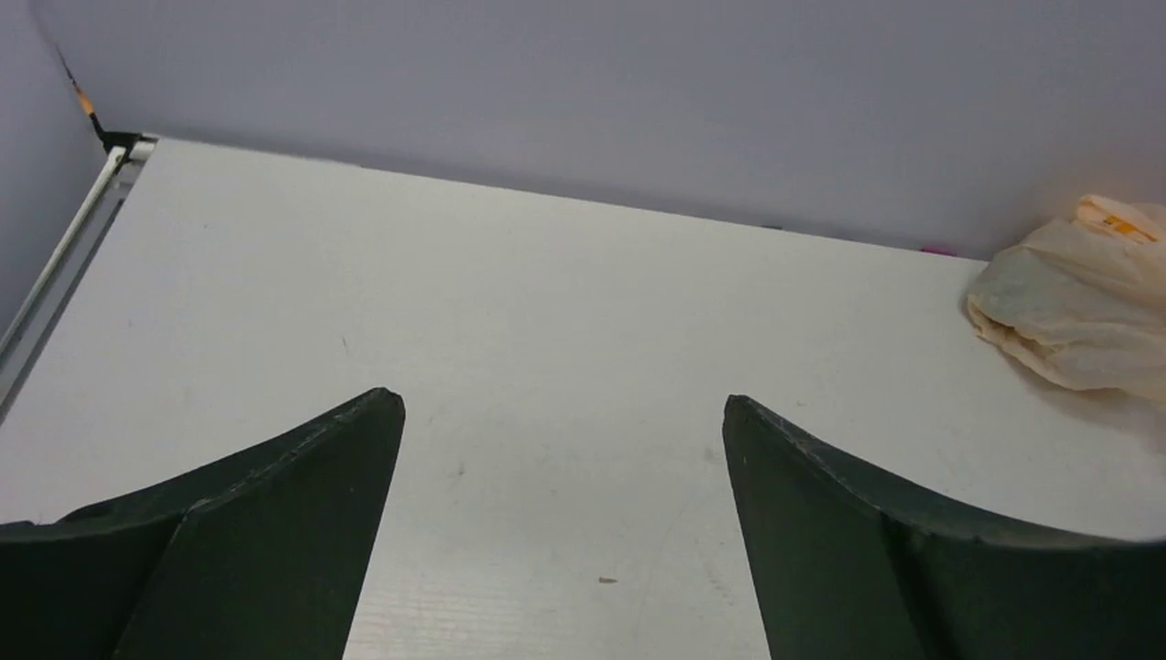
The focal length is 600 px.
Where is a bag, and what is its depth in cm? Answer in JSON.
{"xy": [1066, 296], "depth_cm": 54.8}
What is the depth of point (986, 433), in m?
0.537
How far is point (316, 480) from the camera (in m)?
0.104
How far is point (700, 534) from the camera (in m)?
0.431
